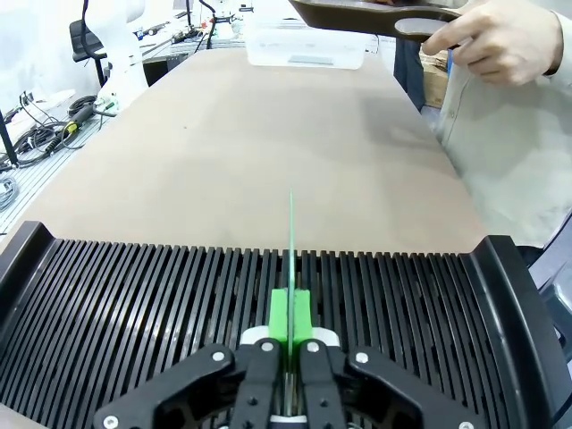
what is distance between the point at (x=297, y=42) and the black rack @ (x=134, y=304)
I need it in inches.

27.4 inches

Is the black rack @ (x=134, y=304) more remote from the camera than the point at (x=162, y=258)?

no

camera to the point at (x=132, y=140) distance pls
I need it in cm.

47.3 centimeters

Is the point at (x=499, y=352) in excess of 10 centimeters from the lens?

yes

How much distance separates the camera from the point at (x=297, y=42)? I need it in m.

0.689 meters

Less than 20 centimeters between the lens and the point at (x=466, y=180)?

no

